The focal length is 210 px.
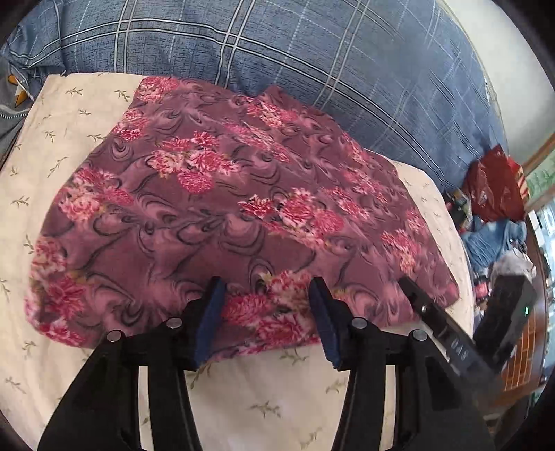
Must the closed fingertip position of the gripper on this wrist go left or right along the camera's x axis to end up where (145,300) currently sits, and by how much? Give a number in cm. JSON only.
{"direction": "left", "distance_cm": 6.0}

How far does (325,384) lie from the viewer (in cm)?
10.3

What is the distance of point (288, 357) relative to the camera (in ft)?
0.343

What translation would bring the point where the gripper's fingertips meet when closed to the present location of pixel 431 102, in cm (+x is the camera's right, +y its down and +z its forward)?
(33.4, -29.6, 15.7)

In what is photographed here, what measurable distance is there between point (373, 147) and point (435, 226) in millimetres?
189

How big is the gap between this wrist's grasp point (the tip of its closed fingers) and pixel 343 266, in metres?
0.055

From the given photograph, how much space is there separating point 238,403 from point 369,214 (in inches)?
7.78

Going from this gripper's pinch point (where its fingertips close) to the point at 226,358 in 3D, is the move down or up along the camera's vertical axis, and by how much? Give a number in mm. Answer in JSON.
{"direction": "down", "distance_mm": 30}

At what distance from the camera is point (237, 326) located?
9.9cm

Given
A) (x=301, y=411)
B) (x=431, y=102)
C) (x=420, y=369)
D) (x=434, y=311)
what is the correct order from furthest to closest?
(x=431, y=102)
(x=434, y=311)
(x=301, y=411)
(x=420, y=369)

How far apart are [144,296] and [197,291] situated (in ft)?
0.092

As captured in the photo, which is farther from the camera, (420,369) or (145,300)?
(145,300)

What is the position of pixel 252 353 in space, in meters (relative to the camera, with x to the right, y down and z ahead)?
(-0.009, 0.066, 0.098)

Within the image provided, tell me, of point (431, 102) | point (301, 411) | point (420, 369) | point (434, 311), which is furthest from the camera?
point (431, 102)

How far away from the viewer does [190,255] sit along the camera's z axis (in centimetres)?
10.7

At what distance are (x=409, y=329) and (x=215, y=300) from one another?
17.6 centimetres

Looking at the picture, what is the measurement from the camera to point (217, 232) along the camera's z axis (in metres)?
0.120

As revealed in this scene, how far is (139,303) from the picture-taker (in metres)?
0.084

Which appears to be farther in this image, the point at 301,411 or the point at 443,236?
the point at 443,236

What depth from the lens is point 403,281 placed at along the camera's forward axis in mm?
167

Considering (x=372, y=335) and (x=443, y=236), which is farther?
(x=443, y=236)

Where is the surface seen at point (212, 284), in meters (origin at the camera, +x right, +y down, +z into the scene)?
(-0.027, 0.027, 0.098)

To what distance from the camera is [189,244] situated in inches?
4.32

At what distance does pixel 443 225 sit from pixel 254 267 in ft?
1.403

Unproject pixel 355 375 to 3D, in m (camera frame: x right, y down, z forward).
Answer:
(0.026, 0.044, 0.049)

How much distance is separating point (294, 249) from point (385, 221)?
13.3 centimetres

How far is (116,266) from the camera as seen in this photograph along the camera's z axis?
8.6 centimetres
